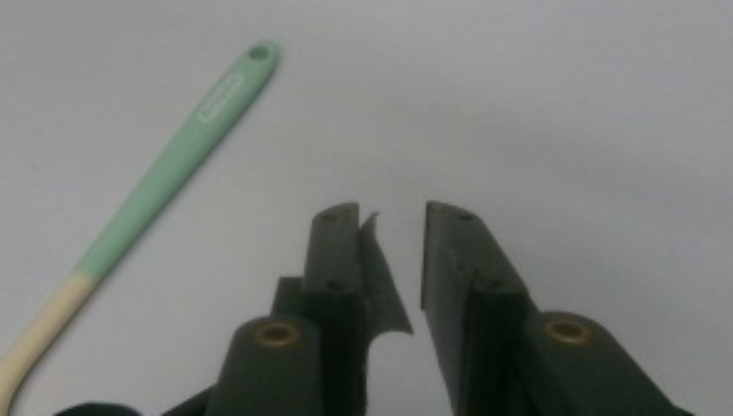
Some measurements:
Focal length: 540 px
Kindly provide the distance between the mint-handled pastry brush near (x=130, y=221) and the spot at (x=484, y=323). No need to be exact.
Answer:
140 millimeters
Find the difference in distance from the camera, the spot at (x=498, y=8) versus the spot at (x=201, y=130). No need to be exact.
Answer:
32 millimeters
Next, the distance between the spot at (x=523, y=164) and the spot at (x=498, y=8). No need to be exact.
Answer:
75 millimeters
